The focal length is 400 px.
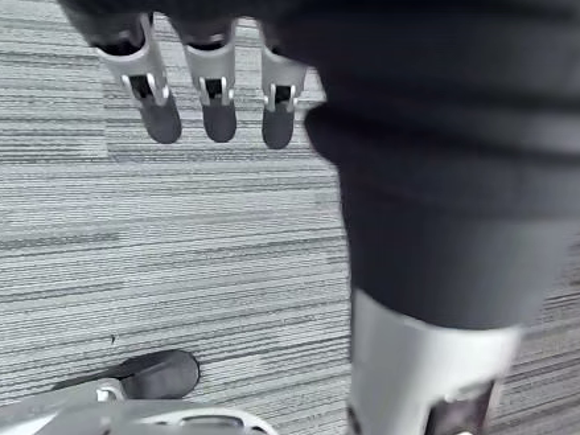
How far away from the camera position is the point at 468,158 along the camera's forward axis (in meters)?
0.042

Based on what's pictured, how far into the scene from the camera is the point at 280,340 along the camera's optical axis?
2.055 ft

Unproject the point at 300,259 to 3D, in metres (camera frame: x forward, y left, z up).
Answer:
(0.664, -0.017, -0.070)

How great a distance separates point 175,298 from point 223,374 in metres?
0.134

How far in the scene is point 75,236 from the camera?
569 mm

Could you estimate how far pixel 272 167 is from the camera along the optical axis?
686 millimetres

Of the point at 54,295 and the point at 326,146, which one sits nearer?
the point at 326,146

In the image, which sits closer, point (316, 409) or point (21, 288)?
point (21, 288)

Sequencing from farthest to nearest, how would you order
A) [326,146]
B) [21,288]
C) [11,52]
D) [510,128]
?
[11,52], [21,288], [326,146], [510,128]

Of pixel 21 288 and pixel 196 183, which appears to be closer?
pixel 21 288

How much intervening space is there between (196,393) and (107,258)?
0.233m

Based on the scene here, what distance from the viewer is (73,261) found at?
56.1 cm

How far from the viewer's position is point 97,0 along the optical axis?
0.205ft

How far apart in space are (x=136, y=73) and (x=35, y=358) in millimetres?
555

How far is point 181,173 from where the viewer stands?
634mm

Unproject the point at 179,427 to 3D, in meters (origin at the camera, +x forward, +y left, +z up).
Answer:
(0.112, 0.031, -0.059)

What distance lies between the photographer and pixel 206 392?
57.9 centimetres

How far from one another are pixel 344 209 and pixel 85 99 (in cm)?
66.5

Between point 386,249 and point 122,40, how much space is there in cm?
7.3

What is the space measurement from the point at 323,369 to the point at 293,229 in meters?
0.228

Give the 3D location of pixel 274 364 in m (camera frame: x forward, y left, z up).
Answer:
(0.616, 0.025, -0.225)

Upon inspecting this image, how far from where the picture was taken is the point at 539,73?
0.038m

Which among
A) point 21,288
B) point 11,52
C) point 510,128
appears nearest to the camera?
point 510,128
